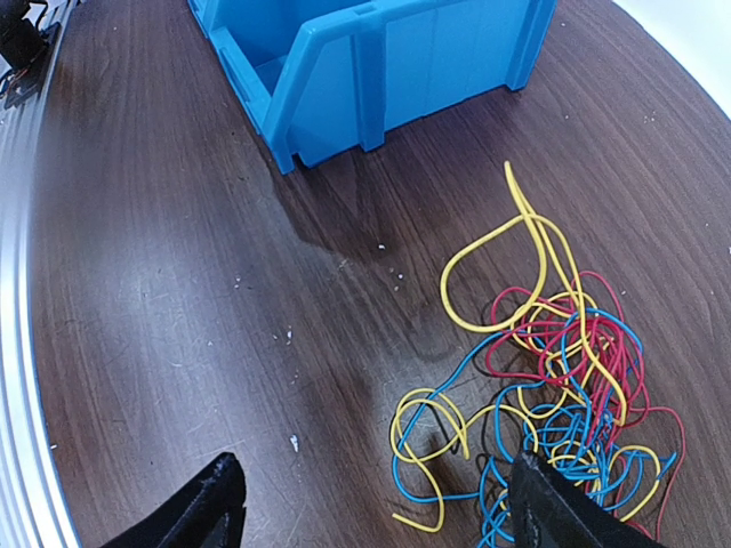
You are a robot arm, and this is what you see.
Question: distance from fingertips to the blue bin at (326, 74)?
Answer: 0.185 m

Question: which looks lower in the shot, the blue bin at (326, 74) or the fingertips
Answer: the fingertips

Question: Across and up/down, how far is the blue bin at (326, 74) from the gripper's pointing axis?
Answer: left by 0.026 m / up by 0.107 m

